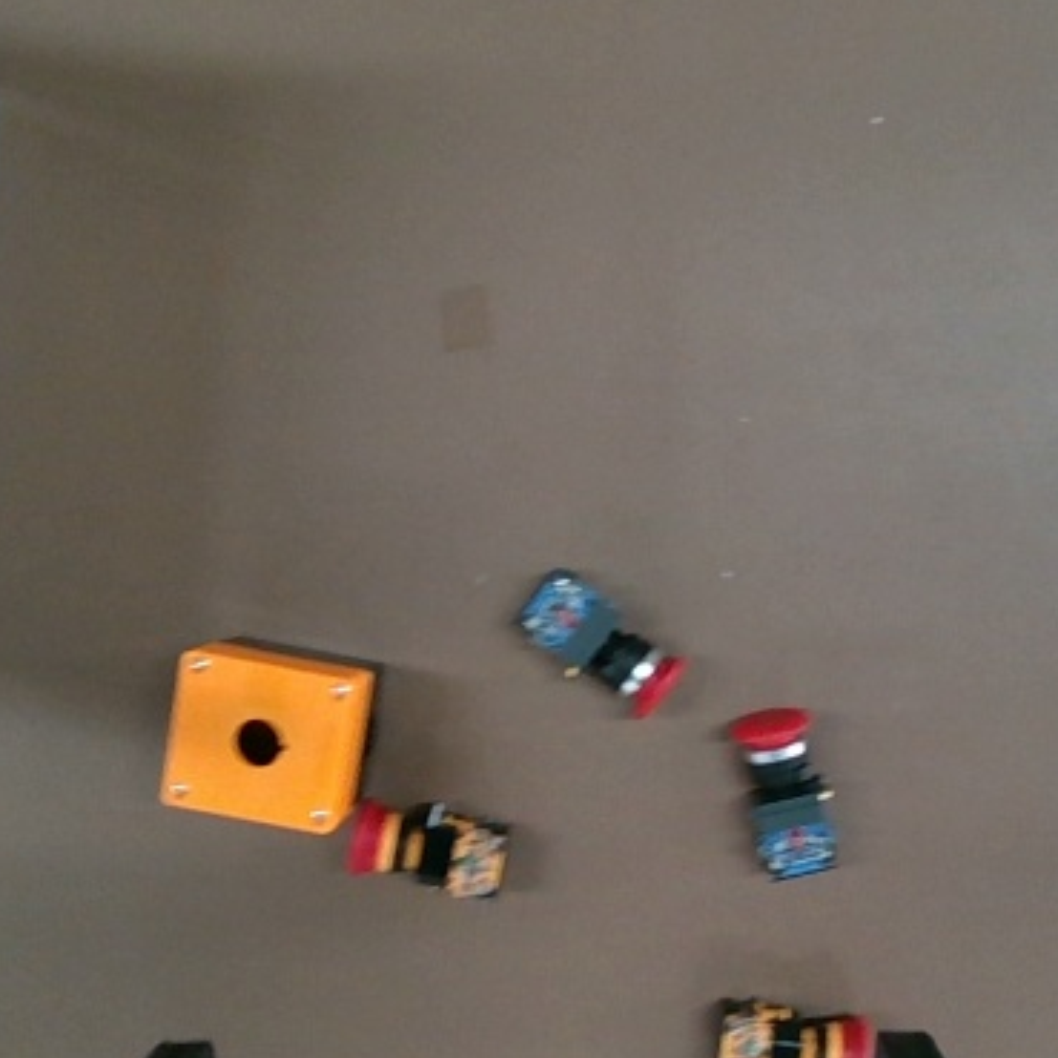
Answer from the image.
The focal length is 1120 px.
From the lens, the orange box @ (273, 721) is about 49.3 centimetres away.
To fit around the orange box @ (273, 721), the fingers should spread 8.5 centimetres.
